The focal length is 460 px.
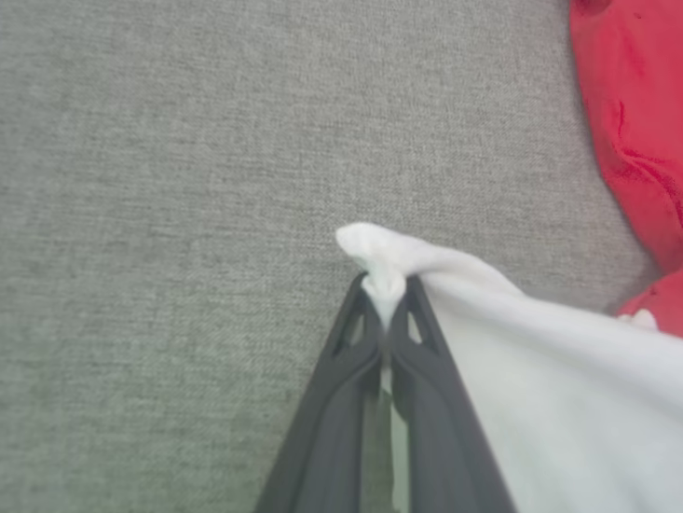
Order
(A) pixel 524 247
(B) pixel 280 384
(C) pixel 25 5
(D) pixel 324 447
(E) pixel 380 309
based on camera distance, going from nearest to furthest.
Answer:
(D) pixel 324 447, (E) pixel 380 309, (B) pixel 280 384, (A) pixel 524 247, (C) pixel 25 5

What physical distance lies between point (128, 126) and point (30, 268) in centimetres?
4.7

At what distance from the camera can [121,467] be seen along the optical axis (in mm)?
106

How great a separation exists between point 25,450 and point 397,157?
0.392ft

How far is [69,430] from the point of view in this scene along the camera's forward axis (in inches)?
4.25

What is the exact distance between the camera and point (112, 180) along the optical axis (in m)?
0.132

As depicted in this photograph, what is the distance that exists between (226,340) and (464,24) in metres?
0.150

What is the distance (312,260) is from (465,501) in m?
0.080

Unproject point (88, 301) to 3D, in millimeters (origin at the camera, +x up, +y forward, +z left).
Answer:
(-11, 119, 61)

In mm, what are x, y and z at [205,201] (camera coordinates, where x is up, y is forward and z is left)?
(15, 132, 37)

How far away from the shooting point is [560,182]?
147mm

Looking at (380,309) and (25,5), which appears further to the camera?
(25,5)

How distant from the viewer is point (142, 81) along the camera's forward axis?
0.484 feet

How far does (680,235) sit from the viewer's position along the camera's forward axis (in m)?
0.136

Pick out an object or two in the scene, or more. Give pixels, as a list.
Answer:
- sleeve (603, 379)

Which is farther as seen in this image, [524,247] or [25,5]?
[25,5]

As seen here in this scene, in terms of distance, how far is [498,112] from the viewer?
157mm

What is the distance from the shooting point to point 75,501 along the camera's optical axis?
0.103 metres
